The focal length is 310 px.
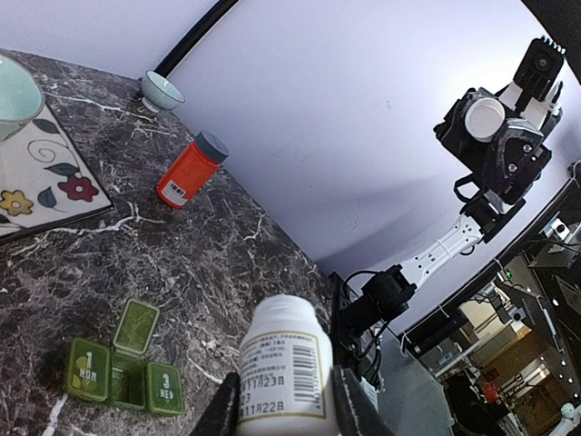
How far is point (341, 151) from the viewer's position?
2.434 feet

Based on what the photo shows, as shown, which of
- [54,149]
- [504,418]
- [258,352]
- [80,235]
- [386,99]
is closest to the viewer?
[258,352]

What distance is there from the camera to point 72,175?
0.28 m

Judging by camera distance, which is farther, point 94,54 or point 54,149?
point 94,54

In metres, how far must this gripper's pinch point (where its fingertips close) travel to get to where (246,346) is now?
0.02

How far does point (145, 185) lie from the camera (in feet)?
1.33

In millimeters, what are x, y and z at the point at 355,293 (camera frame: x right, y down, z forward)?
(193, 198, 799)

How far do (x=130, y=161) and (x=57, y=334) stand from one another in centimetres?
29.9

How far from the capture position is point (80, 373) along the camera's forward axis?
0.15 meters

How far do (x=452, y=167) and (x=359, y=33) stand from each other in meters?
0.41

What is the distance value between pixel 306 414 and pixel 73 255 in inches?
9.91

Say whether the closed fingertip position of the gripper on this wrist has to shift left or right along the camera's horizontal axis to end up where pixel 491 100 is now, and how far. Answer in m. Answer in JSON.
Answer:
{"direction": "right", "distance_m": 0.138}

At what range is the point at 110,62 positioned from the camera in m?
0.58

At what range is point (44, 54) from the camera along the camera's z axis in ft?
1.33

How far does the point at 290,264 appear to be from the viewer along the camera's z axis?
0.61 meters

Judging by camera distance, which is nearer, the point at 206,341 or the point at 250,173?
the point at 206,341

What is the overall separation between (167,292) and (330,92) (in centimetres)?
61.6

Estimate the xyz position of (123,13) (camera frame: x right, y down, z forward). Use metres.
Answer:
(-0.331, -0.428, 0.490)

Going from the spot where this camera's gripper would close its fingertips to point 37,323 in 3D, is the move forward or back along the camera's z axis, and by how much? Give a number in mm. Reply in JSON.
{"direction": "forward", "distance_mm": 71}

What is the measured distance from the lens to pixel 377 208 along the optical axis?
75.1 cm

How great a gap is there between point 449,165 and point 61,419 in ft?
2.71

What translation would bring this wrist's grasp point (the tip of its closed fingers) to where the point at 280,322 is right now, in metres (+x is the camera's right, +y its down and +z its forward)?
(-0.003, -0.020, 0.007)

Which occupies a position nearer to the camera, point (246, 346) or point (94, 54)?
point (246, 346)

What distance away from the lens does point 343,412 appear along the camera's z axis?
0.07 m

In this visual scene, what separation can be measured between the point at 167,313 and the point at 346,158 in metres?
0.59

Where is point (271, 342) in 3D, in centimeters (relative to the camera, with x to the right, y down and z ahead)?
(-0.3, 3.8, 9.1)

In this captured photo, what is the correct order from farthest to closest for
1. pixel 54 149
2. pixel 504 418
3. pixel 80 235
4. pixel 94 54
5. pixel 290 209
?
pixel 504 418 > pixel 290 209 > pixel 94 54 > pixel 54 149 > pixel 80 235
